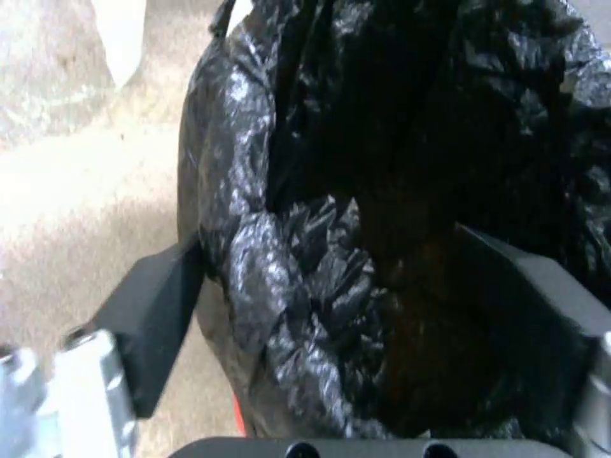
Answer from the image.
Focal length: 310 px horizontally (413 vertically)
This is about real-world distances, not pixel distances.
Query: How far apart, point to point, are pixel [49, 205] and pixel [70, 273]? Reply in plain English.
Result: Roughly 6.1 centimeters in a straight line.
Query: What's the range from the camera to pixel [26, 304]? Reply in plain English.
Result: I'd say 31.8 centimeters.
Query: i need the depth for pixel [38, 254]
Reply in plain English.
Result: I'd estimate 32.2 centimeters.
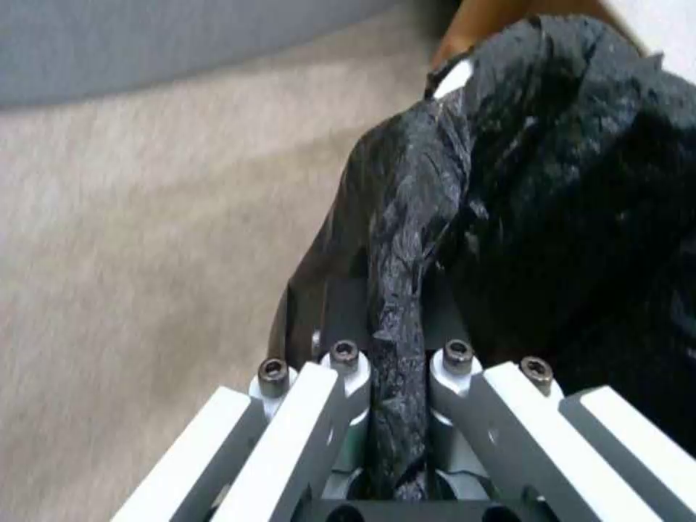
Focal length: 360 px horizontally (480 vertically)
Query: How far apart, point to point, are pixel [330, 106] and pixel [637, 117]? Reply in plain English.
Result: Roughly 53.9 centimeters in a straight line.
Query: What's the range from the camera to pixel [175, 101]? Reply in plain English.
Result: I'd say 50.0 centimeters.
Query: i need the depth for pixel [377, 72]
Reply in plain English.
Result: I'd estimate 73.5 centimeters.
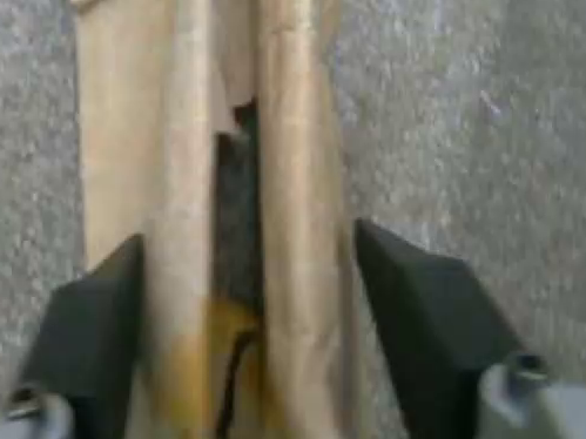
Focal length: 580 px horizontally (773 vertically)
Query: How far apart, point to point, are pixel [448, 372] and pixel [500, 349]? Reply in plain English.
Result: Roughly 0.8 centimeters in a straight line.
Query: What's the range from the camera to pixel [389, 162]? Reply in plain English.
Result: I'd say 17.5 centimeters.
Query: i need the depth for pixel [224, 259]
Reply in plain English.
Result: I'd estimate 12.9 centimeters.
